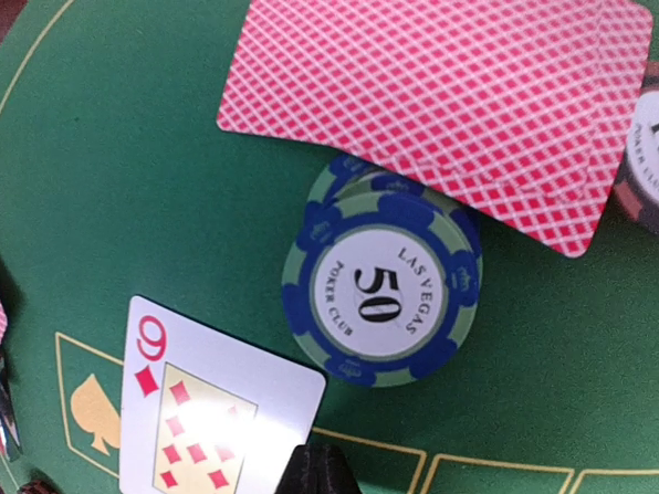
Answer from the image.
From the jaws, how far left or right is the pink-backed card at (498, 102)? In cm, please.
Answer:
3.6 centimetres to the right, approximately.
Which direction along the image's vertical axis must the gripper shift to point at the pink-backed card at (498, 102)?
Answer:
In the picture, up.
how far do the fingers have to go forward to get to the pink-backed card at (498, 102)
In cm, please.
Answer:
Approximately 1.0 centimetres.
